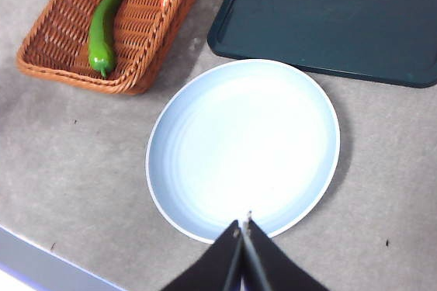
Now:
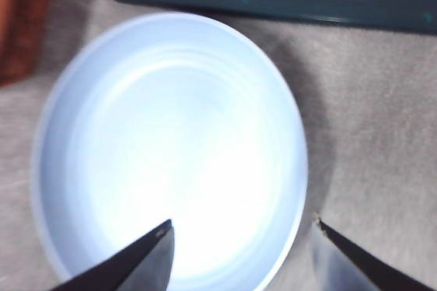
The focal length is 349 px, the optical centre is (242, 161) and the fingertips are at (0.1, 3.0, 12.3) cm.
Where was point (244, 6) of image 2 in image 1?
[301, 63]
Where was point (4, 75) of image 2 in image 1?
[137, 86]
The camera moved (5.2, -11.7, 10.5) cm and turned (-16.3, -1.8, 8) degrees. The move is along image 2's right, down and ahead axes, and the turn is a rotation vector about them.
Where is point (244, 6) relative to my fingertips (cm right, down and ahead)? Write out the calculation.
In image 1: (301, 63)
Lens distortion: small
Corrected for the turn = (301, 63) rotated by (16.3, 1.8, -8) degrees = (297, -67)
Parallax in y = -67 − 6 = -73 px
Pixels from centre = -67 − 161 = -228 px
Depth = (focal length × move down − pixels from centre × move ahead) ÷ parallax = (349 × (-11.7) − (-228) × 10.5) ÷ (-73) = (-4083.3 − (-2394)) ÷ (-73) = -1689.3 ÷ (-73) = 23.1 cm
Right of the camera = (x − centre x) × depth ÷ focal length = (244 − 242) × 23.1 ÷ 349 = 0.1 cm
Down from the camera = (y − centre y) × depth ÷ focal length = (6 − 161) × 23.1 ÷ 349 = -10.3 cm
From the fingertips = (right, down, depth) − fingertips = (0.1, -10.3, 23.1) − (0.1, 3.0, 12.3) = (0.0, -13.3, 10.8) cm
Between the fingers? no
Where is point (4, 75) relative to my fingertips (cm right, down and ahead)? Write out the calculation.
In image 1: (137, 86)
Lens distortion: small
Corrected for the turn = (137, 86) rotated by (16.3, 1.8, -8) degrees = (121, -9)
Parallax in x = 121 − 4 = 117 px
Pixels from centre = 121 − 242 = -121 px
Depth = (focal length × move right − pixels from centre × move ahead) ÷ parallax = (349 × 5.2 − (-121) × 10.5) ÷ 117 = (1814.8 − (-1270.5)) ÷ 117 = 3085.3 ÷ 117 = 26.4 cm
Right of the camera = (x − centre x) × depth ÷ focal length = (4 − 242) × 26.4 ÷ 349 = -18.0 cm
Down from the camera = (y − centre y) × depth ÷ focal length = (75 − 161) × 26.4 ÷ 349 = -6.5 cm
From the fingertips = (right, down, depth) − fingertips = (-18.0, -6.5, 26.4) − (0.1, 3.0, 12.3) = (-18.1, -9.5, 14.1) cm
Between the fingers? no
